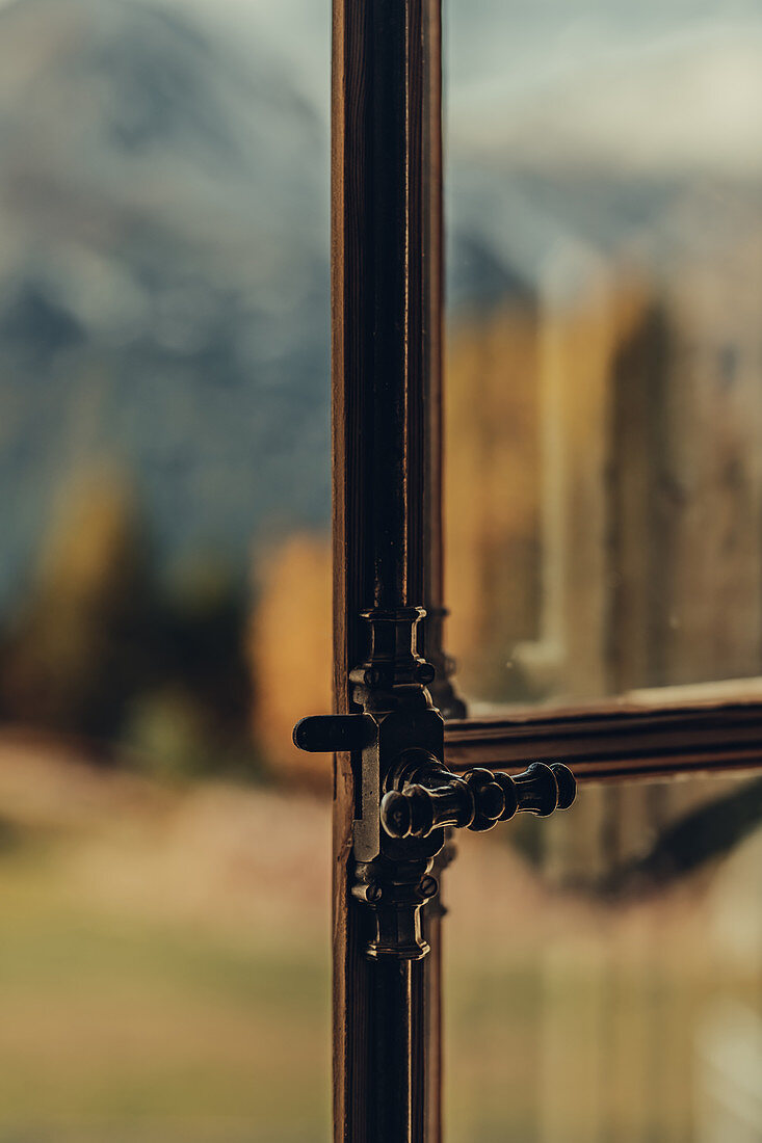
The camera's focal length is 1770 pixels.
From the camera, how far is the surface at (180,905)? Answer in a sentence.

It's roughly 0.918m from the lens.

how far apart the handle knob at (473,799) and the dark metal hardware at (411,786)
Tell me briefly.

~0.025m

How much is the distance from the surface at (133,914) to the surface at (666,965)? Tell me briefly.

About 0.322m, straight-line.

